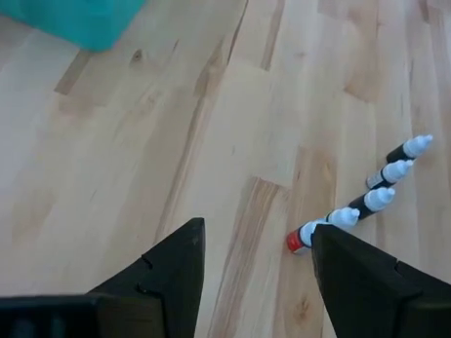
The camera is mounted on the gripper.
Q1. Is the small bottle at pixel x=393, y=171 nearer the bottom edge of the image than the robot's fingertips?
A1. No.

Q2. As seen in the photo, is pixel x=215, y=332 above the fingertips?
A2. No.

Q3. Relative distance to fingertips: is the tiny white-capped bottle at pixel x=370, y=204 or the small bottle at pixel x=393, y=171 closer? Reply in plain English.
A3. closer: the tiny white-capped bottle

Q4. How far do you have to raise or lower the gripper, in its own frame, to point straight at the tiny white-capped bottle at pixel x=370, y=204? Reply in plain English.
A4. It's 2.1 inches down in the gripper's frame.

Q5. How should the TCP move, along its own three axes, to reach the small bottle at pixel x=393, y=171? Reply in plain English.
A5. Move the gripper 5.2 inches right, 1.3 inches down and 6.6 inches forward.

